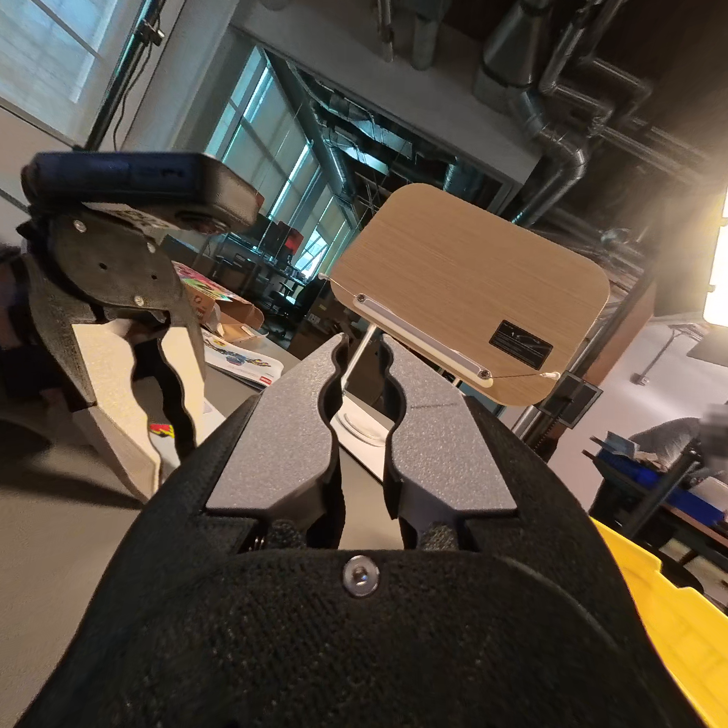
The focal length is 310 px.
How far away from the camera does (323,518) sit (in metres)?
0.231

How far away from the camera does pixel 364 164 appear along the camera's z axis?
483.9cm

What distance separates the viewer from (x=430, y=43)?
7.498 feet

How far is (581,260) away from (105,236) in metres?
0.510

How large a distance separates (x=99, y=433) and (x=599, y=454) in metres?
2.696

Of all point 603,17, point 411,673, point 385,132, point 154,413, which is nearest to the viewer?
point 411,673

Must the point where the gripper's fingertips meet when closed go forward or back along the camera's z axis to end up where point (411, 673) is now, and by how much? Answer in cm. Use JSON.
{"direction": "back", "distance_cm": 11.3}

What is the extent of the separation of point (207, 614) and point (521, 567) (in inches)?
2.06

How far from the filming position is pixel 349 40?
2.572 metres

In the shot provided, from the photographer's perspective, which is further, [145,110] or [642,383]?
[642,383]

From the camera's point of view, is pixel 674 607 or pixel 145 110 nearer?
pixel 674 607

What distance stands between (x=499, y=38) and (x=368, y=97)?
41.04 inches

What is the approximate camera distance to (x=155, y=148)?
2.745 meters

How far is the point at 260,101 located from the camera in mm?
3903

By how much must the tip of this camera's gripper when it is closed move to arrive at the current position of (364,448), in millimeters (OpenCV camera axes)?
(2, 124, 248)

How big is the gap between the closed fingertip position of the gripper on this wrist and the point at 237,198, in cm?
9.3

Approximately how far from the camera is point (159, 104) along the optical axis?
270.0cm

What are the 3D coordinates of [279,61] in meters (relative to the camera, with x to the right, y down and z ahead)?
(-0.980, -3.502, 3.533)

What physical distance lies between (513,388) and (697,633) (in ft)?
0.805

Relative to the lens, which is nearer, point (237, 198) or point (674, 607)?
point (237, 198)

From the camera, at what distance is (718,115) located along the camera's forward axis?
202.3 cm

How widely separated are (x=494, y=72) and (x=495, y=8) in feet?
1.434

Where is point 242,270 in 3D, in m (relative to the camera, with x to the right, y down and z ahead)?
(-1.750, -1.346, 4.398)

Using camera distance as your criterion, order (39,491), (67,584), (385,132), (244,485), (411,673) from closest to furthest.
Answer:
(411,673), (244,485), (67,584), (39,491), (385,132)

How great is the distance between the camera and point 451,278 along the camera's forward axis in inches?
17.06

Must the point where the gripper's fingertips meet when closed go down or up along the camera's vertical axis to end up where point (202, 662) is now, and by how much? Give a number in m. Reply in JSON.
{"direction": "down", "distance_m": 0.054}

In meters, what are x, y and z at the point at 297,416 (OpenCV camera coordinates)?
(-0.019, 0.015, 0.088)
